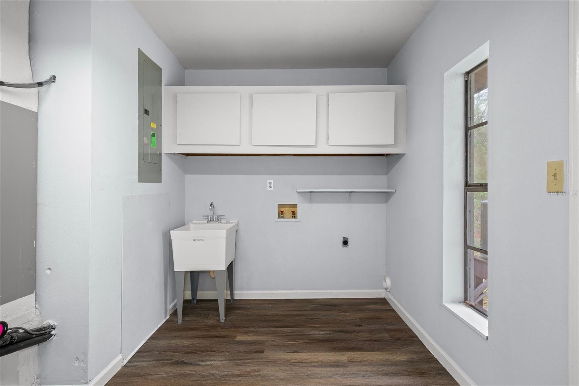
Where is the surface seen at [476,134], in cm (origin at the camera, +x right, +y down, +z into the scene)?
(128, -40, 217)

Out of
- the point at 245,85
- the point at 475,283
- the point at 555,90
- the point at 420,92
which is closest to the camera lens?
the point at 555,90

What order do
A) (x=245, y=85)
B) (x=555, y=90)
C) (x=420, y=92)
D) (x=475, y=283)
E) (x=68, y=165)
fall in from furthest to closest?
(x=245, y=85) > (x=420, y=92) > (x=475, y=283) > (x=68, y=165) > (x=555, y=90)

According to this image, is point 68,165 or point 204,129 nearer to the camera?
point 68,165

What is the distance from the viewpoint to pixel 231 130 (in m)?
3.07

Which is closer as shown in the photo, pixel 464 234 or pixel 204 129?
pixel 464 234

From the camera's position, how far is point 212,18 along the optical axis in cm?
257

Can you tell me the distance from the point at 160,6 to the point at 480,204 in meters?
2.71

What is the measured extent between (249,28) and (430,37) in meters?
1.48

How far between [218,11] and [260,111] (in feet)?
2.99

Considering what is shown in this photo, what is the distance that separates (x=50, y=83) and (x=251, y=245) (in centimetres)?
236

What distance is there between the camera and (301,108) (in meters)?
3.06

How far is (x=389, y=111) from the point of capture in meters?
3.04

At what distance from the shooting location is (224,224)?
132 inches

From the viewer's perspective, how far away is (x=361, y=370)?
7.15ft

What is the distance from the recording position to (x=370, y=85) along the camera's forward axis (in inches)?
124

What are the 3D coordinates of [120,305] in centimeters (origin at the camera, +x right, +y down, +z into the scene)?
(-118, 78, 221)

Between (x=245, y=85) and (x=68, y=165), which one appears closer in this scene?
(x=68, y=165)

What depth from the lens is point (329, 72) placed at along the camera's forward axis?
3.63 metres

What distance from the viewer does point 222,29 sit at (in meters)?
2.74

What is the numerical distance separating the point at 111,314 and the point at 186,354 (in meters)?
0.65

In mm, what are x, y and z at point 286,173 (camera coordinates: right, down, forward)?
(-39, -217, 3609)

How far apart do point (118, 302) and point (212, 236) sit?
2.96 feet
